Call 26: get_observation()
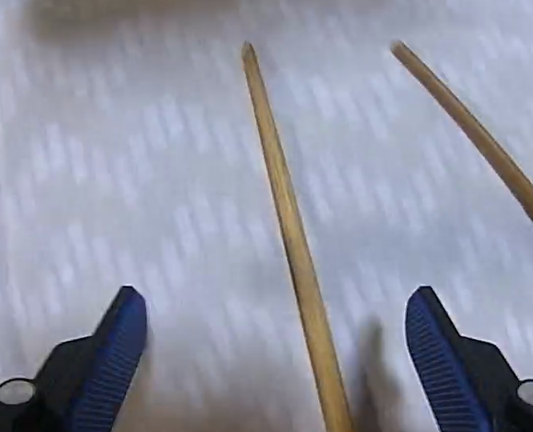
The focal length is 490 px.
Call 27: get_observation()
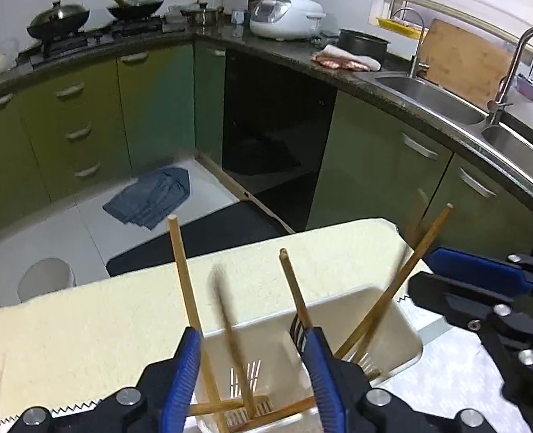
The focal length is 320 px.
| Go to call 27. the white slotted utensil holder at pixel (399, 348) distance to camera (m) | 0.191 |
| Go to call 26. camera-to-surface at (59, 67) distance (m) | 0.158 |
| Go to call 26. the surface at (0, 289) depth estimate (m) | 0.146 |
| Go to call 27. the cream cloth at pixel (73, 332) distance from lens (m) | 0.308 |
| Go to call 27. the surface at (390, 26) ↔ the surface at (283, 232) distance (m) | 1.099 |
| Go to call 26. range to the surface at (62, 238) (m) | 0.149 |
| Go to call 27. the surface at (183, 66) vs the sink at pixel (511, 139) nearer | sink at pixel (511, 139) |
